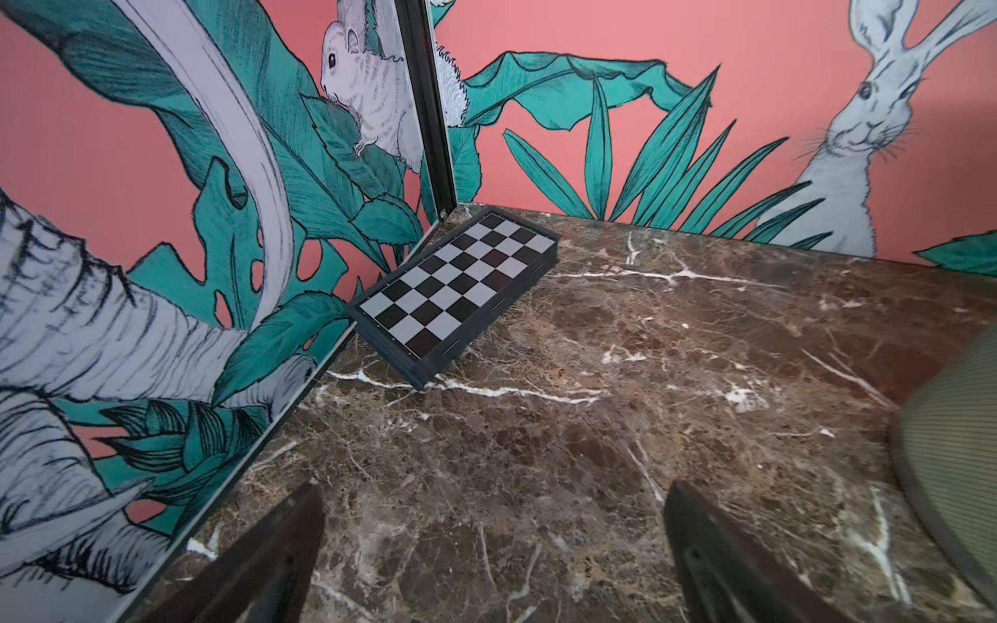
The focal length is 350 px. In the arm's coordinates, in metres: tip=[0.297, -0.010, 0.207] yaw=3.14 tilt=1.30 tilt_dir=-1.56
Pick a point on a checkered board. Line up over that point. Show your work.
Checkered board: at (458, 285)
Going straight down, the gripper lands at: (503, 621)
Gap right in the picture ≈ -0.040 m
Gap up in the picture ≈ 0.271 m
Picture right, in the arm's axes = (cos(yaw), sin(yaw)) = (cos(3.14), sin(3.14)) = (-1.000, 0.002)
Picture up, in the arm's axes = (-sin(yaw), cos(yaw)) = (-0.002, -1.000)
Move = gap right · picture right + gap up · picture up = -0.040 · (-1.000, 0.002) + 0.271 · (-0.002, -1.000) = (0.039, -0.271) m
New position = tip + move = (0.297, -0.010) + (0.039, -0.271) = (0.336, -0.281) m
Length of the move = √(0.039² + (-0.271)²) = 0.274 m
Already lined up (within 0.02 m)? 0.274 ≥ 0.02, so no
